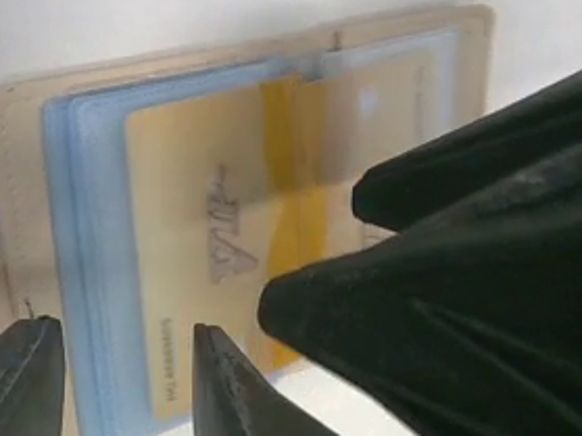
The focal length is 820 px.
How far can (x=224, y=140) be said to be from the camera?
0.213 m

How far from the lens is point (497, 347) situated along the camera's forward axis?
0.150m

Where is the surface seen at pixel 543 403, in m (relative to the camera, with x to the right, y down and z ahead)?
(0.043, 0.032, 0.148)

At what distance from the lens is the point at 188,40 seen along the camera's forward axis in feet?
0.666

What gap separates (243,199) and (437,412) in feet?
0.281

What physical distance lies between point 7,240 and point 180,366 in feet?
0.213

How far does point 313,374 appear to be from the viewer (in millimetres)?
265

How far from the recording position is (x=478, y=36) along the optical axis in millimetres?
264

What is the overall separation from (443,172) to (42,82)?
0.319ft

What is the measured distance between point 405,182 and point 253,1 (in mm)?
60

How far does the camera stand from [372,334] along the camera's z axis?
162 millimetres

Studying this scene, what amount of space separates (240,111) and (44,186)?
2.21 inches

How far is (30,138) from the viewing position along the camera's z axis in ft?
0.594

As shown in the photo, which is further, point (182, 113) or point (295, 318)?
point (182, 113)

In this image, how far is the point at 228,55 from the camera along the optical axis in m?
0.210

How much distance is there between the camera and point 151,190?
8.01 inches

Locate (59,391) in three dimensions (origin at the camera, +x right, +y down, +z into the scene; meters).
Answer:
(-0.042, 0.031, 0.142)

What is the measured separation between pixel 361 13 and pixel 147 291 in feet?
0.320

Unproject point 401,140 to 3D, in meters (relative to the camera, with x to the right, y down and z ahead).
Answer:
(0.032, -0.023, 0.253)
